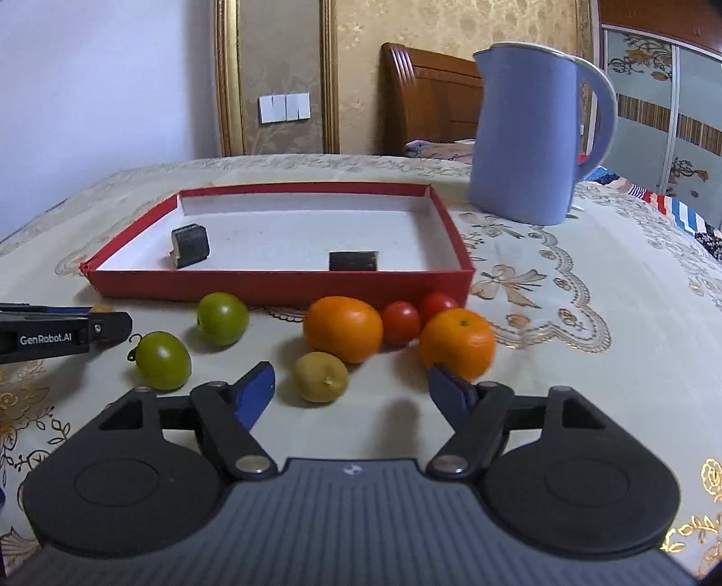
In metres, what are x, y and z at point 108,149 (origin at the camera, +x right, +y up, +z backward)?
(-0.766, 0.427, -0.793)

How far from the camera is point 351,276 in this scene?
0.217 meters

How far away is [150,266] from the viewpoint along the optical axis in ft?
0.962

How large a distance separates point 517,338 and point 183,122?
1.111 metres

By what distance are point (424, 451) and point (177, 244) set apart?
25.9 centimetres

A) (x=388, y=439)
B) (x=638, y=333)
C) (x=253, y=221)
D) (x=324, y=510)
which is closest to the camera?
(x=324, y=510)

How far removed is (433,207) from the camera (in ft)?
1.154

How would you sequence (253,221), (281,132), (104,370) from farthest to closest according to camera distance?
(281,132)
(253,221)
(104,370)

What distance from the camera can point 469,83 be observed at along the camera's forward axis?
1.286 metres

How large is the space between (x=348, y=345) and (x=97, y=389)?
0.544 ft

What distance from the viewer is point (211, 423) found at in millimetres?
70

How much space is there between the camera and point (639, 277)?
269 mm

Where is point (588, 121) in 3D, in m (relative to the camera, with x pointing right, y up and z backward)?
(2.109, 1.462, -2.175)

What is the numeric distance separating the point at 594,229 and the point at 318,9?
1.078 metres

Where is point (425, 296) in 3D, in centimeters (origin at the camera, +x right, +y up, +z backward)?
(4.9, -0.8, -22.0)

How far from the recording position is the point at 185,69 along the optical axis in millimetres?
814

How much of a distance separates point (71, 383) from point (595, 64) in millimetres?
3643

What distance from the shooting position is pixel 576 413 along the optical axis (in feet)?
0.234

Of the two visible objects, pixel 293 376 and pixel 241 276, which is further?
pixel 241 276

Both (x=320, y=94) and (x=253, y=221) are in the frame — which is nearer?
(x=253, y=221)

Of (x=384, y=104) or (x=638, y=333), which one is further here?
(x=384, y=104)

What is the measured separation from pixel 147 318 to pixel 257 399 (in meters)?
0.171

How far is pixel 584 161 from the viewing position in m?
0.366
